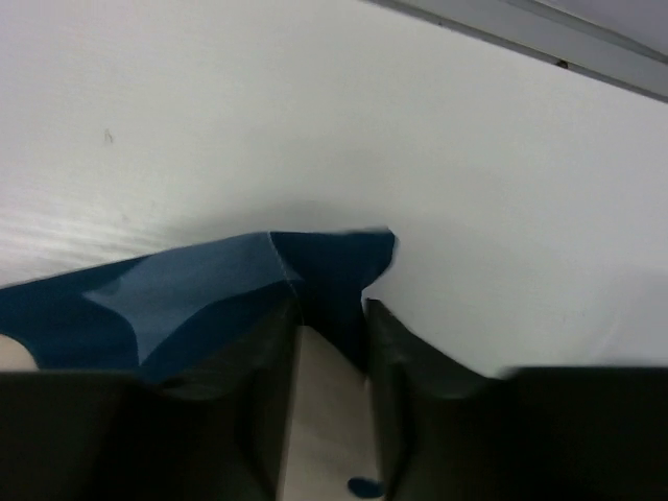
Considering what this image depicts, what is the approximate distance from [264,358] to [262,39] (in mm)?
156

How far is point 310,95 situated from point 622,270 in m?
0.207

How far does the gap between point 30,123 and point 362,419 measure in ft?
0.598

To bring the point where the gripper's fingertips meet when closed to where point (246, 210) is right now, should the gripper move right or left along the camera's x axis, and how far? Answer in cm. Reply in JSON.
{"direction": "left", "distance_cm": 3.7}

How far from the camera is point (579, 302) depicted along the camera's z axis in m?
0.231

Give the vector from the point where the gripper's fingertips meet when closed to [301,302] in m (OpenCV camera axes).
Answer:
(-0.012, 0.001, 0.021)

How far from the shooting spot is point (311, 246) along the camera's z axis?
6.77 inches

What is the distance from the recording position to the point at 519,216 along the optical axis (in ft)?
0.729

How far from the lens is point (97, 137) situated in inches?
6.58

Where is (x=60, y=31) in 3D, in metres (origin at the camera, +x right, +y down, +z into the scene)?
(-0.110, -0.088, 0.165)

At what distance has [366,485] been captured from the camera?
0.182 meters

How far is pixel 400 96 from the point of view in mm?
205

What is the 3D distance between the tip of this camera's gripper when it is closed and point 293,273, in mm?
28

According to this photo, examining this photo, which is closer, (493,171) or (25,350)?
(25,350)

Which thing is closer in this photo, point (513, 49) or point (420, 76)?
point (420, 76)

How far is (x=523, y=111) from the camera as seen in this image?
22.6cm

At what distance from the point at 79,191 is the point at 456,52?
0.193 m

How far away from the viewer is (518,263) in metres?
0.221

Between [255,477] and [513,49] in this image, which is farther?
[513,49]

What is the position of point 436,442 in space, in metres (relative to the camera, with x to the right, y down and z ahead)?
(0.013, 0.024, 0.051)

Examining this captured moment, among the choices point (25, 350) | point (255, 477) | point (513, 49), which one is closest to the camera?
point (255, 477)

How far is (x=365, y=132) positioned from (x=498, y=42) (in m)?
0.104

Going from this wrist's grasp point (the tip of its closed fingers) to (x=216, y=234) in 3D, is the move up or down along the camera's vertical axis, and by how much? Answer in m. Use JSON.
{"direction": "up", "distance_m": 0.027}

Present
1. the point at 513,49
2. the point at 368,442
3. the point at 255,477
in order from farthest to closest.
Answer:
the point at 513,49 > the point at 368,442 > the point at 255,477

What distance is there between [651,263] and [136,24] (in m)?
0.306

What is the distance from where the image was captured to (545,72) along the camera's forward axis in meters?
0.232

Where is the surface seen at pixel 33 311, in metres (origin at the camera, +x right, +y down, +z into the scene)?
(-0.108, 0.023, 0.149)
